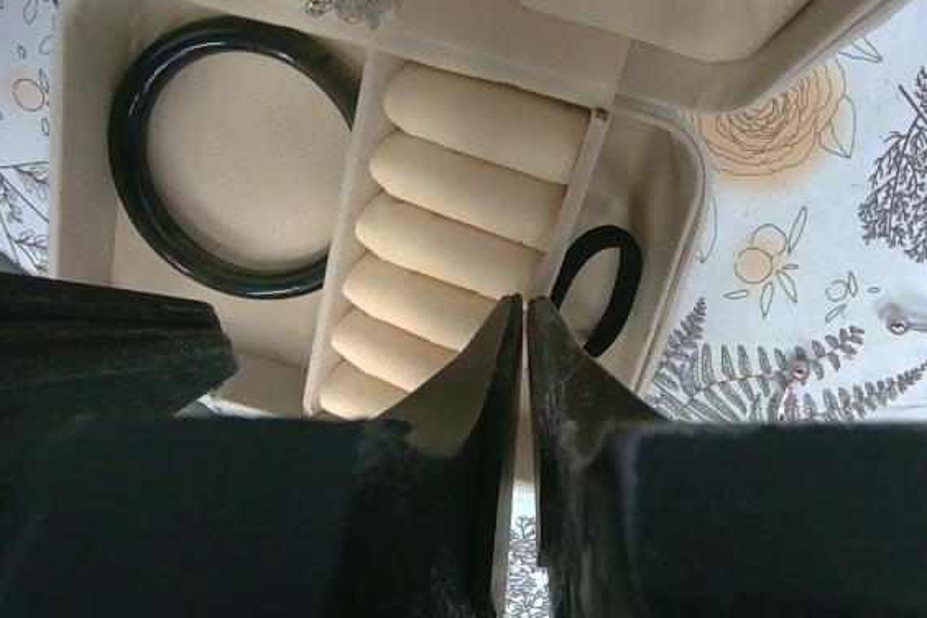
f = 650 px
Suppose the image is mirrored across its horizontal midline. Is the floral table cover at (878, 189) then right or left of centre?
(1) left
(2) right
(2) right
Should a person facing the camera turn left to look at the floral table cover at (878, 189)?
(1) no
(2) yes
(2) yes
